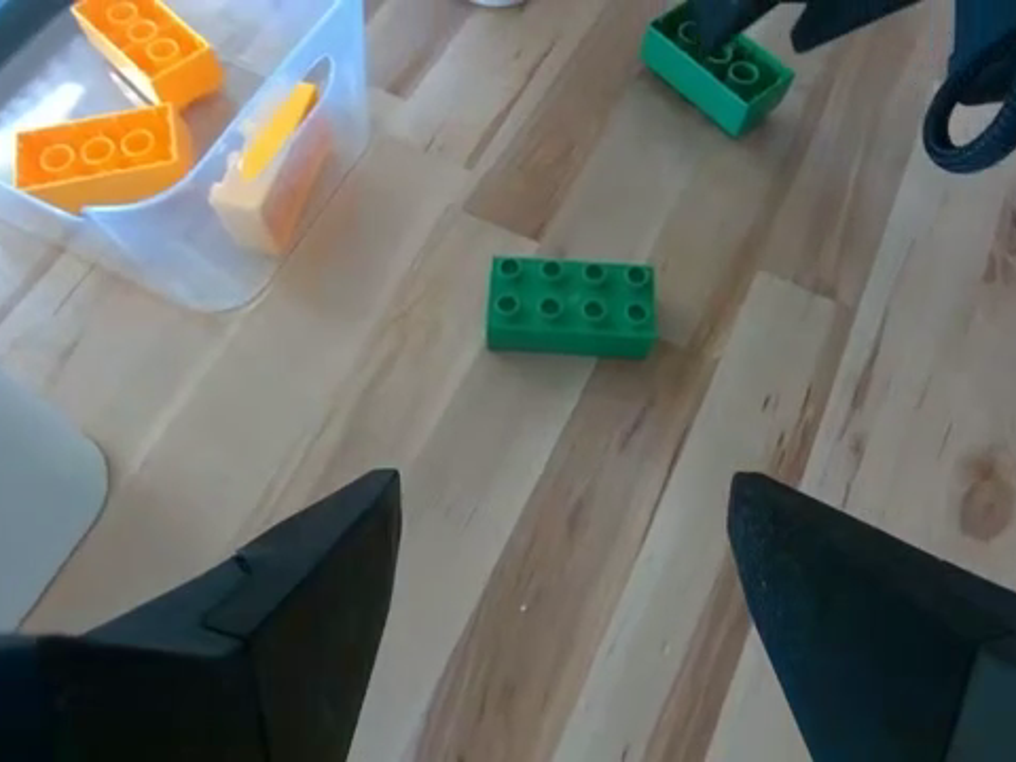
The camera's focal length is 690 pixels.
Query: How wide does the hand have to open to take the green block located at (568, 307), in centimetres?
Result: 3.5 centimetres
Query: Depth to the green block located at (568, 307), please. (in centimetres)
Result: 26.2 centimetres
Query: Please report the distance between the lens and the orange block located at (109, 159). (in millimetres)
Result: 278 millimetres
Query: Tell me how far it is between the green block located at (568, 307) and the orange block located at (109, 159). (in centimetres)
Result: 19.8 centimetres
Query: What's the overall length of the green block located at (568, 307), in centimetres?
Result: 6.2 centimetres
